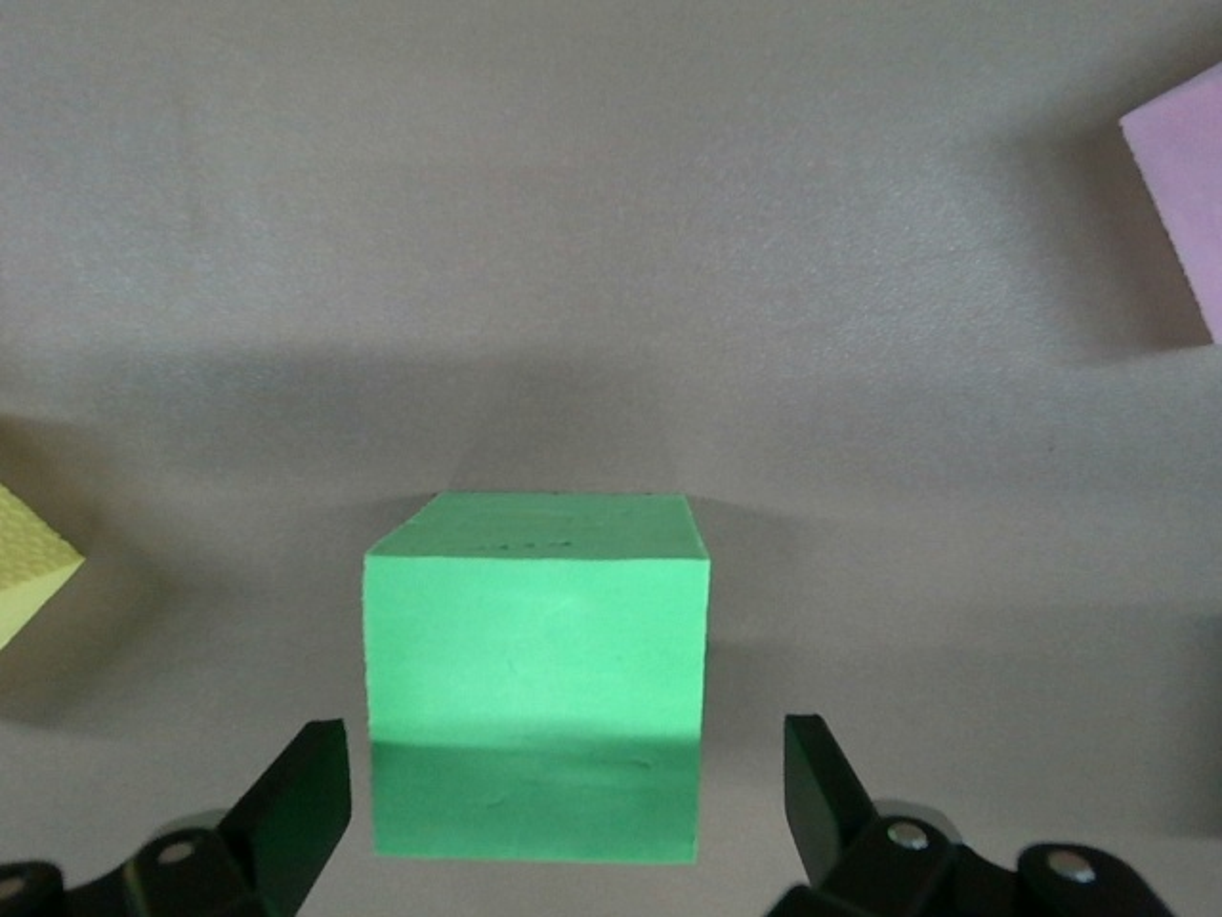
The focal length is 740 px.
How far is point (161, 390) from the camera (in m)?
0.185
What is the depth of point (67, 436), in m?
0.188
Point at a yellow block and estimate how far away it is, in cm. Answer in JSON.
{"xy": [41, 562], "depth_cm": 18.3}
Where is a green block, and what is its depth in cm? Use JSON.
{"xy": [537, 619], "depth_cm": 12.8}
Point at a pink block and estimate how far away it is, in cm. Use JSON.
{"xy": [1173, 134], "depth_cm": 16.4}
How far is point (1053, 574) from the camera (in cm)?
18.8
